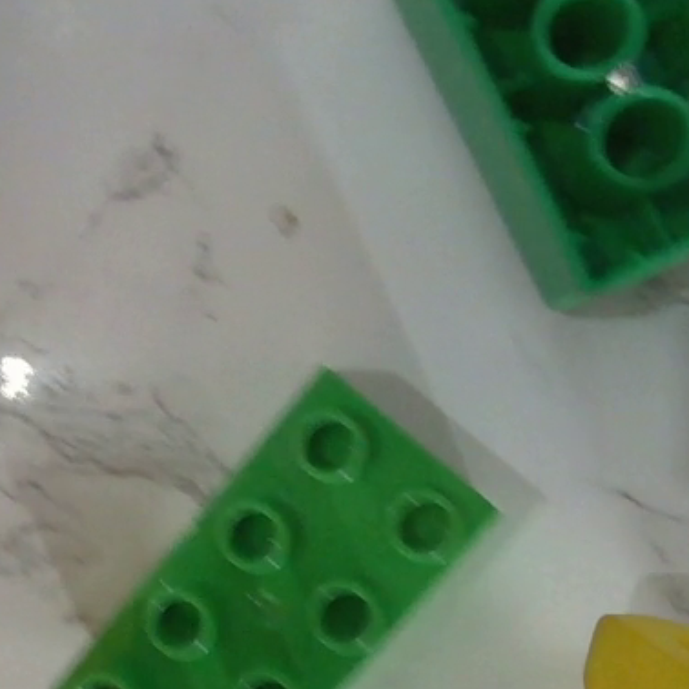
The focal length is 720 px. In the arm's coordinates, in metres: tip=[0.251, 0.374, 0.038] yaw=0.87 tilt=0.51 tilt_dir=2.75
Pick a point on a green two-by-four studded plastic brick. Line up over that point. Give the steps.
Green two-by-four studded plastic brick: pixel (341, 522)
Where the gripper would land: (261, 636)
Gap right in the image ~ 0.011 m
Gap up in the image ~ 0.015 m
Image right, in the arm's axes = (cos(yaw), sin(yaw)) = (cos(0.87), sin(0.87)) = (0.645, 0.764)
Image up, in the arm's axes = (-sin(yaw), cos(yaw)) = (-0.764, 0.645)
Move = gap right * image right + gap up * image up = 0.011 * (0.645, 0.764) + 0.015 * (-0.764, 0.645) = (-0.004, 0.018) m
New position = tip + move = (0.251, 0.374) + (-0.004, 0.018) = (0.247, 0.392) m
Length of the move = sqrt((-0.004)**2 + 0.018**2) = 0.018 m
Already lined up (within 0.02 m)? 0.018 < 0.02, so yes
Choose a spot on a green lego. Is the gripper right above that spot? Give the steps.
Green lego: pixel (633, 130)
Where the gripper would land: (261, 636)
Gap right in the image ~ 0.050 m
Gap up in the image ~ 0.068 m
Image right, in the arm's axes = (cos(yaw), sin(yaw)) = (cos(0.87), sin(0.87)) = (0.645, 0.764)
Image up, in the arm's axes = (-sin(yaw), cos(yaw)) = (-0.764, 0.645)
Move = gap right * image right + gap up * image up = 0.050 * (0.645, 0.764) + 0.068 * (-0.764, 0.645) = (-0.020, 0.082) m
New position = tip + move = (0.251, 0.374) + (-0.020, 0.082) = (0.231, 0.456) m
Length of the move = sqrt((-0.020)**2 + 0.082**2) = 0.084 m
Lined up (within 0.02 m)? 0.084 >= 0.02, so no
